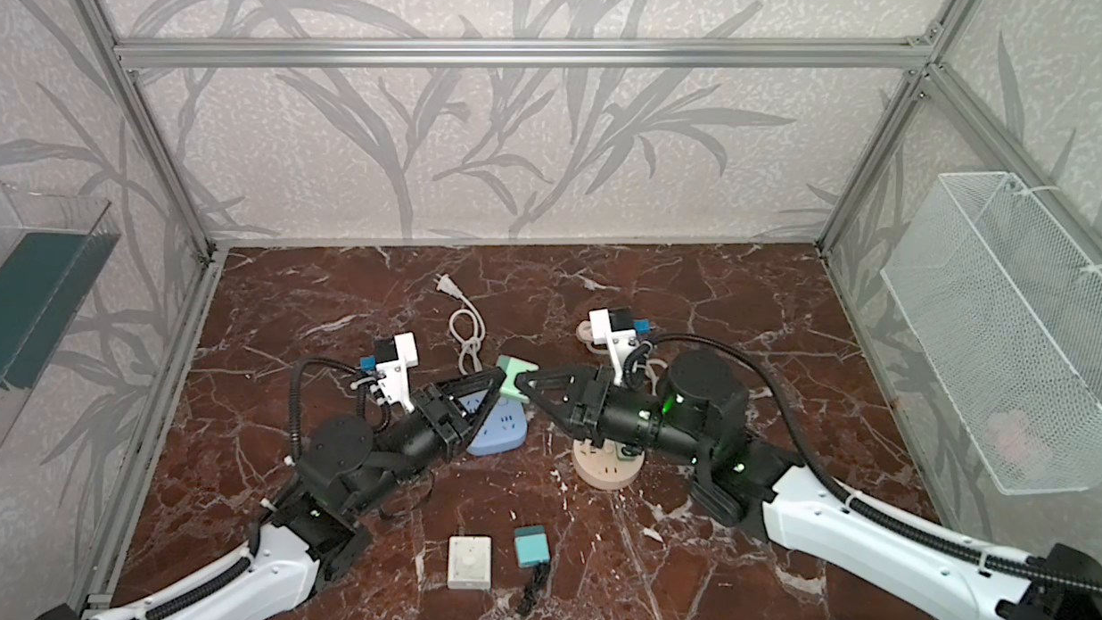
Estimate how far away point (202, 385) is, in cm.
104.5
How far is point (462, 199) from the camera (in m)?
1.212
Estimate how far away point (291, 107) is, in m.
1.057
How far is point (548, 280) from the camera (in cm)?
119.2
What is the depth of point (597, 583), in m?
0.847
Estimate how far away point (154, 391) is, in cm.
109.5
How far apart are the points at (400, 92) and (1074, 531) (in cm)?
105.5
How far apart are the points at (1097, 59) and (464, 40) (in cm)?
76.8
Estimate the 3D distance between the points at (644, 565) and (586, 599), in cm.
9.2
